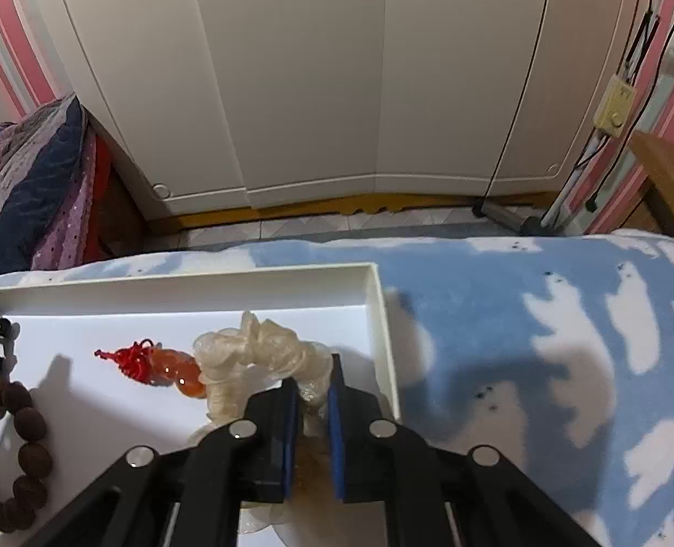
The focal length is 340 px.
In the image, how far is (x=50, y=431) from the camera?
0.112 metres

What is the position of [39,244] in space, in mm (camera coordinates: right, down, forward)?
(-623, -65, 499)

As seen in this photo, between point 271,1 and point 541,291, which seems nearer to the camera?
point 541,291

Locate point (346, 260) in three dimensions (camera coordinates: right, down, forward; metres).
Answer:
(0.005, -0.007, 0.173)

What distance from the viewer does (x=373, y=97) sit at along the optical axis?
2.524 feet

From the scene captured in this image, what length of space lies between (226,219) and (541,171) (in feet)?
3.680

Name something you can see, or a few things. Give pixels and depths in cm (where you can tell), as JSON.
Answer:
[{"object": "cream scrunchie", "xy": [266, 350], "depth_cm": 10.3}, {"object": "brown bead bracelet", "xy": [20, 443]}, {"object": "cloth", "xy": [555, 355], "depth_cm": 13.9}]

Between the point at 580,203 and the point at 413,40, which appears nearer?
the point at 413,40

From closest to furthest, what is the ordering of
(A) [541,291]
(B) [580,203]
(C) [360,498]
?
1. (C) [360,498]
2. (A) [541,291]
3. (B) [580,203]

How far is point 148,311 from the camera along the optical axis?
0.478 feet

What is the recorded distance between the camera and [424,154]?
934mm

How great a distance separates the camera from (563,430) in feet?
0.392

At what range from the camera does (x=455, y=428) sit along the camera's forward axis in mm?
126

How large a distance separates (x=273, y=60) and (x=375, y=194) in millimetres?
554

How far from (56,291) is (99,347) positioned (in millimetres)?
37

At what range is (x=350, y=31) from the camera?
2.005 ft

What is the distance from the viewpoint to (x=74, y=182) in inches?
23.52

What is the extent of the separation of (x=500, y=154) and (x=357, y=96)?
0.495m
